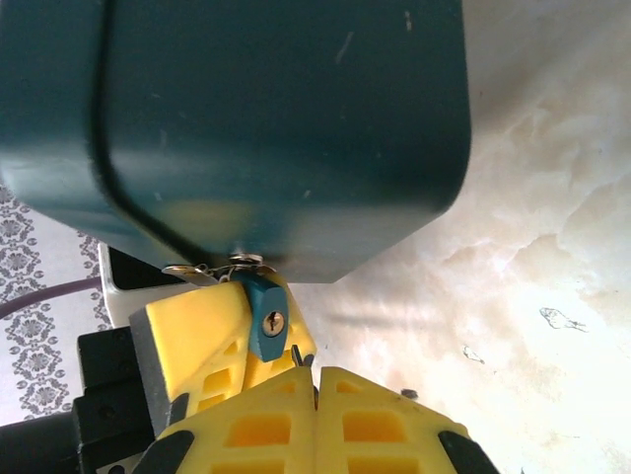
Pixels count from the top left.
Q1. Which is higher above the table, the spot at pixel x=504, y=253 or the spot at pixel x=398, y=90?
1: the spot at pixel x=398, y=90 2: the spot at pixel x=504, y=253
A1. 1

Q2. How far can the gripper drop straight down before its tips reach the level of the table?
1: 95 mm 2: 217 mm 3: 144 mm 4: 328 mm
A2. 1

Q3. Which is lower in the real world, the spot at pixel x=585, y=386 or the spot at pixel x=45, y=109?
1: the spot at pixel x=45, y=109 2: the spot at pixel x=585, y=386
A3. 2

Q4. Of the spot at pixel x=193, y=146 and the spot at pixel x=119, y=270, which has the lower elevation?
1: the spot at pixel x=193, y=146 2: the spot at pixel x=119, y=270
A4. 1

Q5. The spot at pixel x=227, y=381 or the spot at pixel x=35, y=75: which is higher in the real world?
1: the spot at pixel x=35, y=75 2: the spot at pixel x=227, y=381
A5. 1

